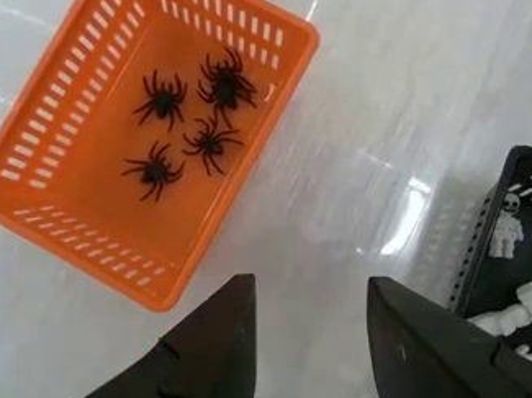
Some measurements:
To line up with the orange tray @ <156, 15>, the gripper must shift left.
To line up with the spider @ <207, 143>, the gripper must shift left.
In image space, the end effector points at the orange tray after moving up.
